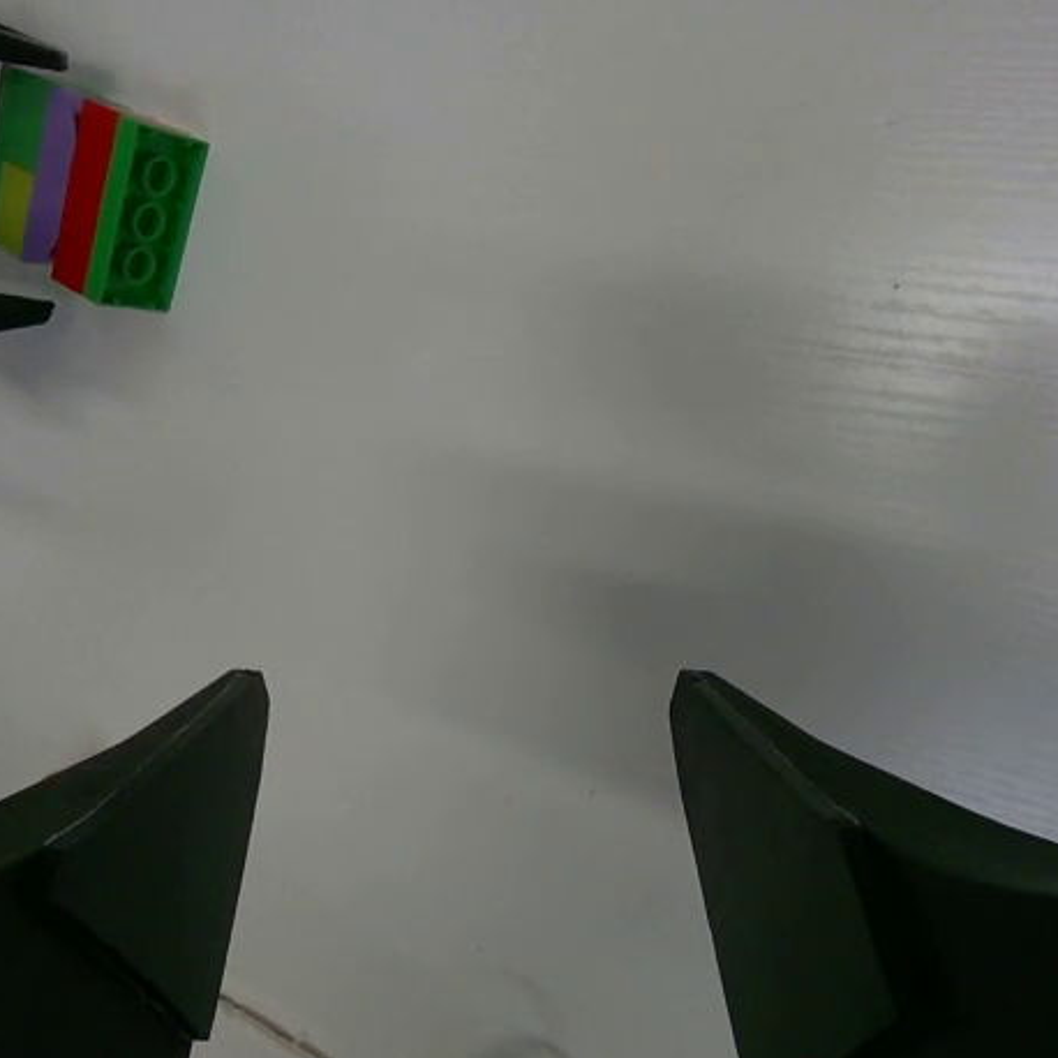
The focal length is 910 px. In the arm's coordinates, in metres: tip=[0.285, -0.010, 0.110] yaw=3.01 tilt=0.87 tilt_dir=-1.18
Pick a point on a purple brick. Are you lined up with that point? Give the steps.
Purple brick: at (58, 144)
Spot straight below the gripper: (697, 584)
Gap right in the image: about -0.221 m
Gap up in the image: about 0.145 m
Image right, in the arm's axes = (cos(yaw), sin(yaw)) = (cos(3.01), sin(3.01)) = (-0.991, 0.131)
Image up, in the arm's axes = (-sin(yaw), cos(yaw)) = (-0.131, -0.991)
Move = gap right * image right + gap up * image up = -0.221 * (-0.991, 0.131) + 0.145 * (-0.131, -0.991) = (0.200, -0.173) m
Goal = tip + move = (0.285, -0.010) + (0.200, -0.173) = (0.485, -0.183) m
Distance to move = sqrt(0.200^2 + (-0.173)^2) = 0.264 m
Lined up (within 0.02 m)? 0.264 >= 0.02, so no
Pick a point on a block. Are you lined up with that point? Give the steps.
Block: at (135, 169)
Spot straight below the gripper: (697, 584)
Gap right in the image: about -0.189 m
Gap up in the image: about 0.133 m
Image right, in the arm's axes = (cos(yaw), sin(yaw)) = (cos(3.01), sin(3.01)) = (-0.991, 0.131)
Image up, in the arm's axes = (-sin(yaw), cos(yaw)) = (-0.131, -0.991)
Move = gap right * image right + gap up * image up = -0.189 * (-0.991, 0.131) + 0.133 * (-0.131, -0.991) = (0.170, -0.157) m
Goal = tip + move = (0.285, -0.010) + (0.170, -0.157) = (0.455, -0.167) m
Distance to move = sqrt(0.170^2 + (-0.157)^2) = 0.231 m
Lined up (within 0.02 m)? 0.231 >= 0.02, so no
